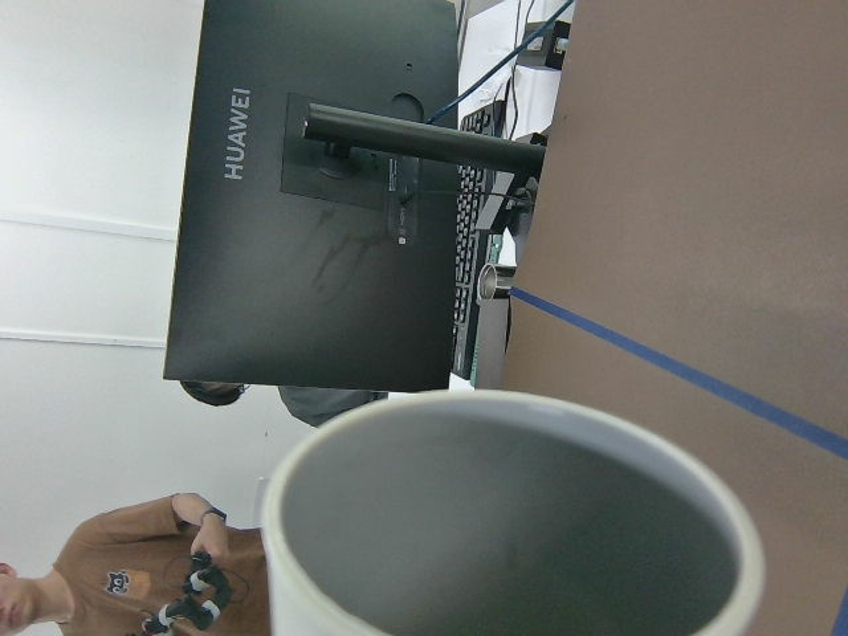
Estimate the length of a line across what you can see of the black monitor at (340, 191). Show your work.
Actual size ≈ 31.0 cm
Opposite edges: (184, 186), (453, 196)
Size in the image = √((453 − 184)² + (196 − 186)²) = 269 px
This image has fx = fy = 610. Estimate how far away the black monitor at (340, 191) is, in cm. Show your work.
Depth = focal length × actual size ÷ size in the image = 610 × 31.0 ÷ 269 = 70.3 cm
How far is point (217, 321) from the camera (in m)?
0.630
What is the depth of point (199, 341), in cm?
62.1
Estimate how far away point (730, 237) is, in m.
0.398
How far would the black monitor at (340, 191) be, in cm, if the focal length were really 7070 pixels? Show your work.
Depth = focal length × actual size ÷ size in the image = 7070 × 31.0 ÷ 269 = 814.8 cm
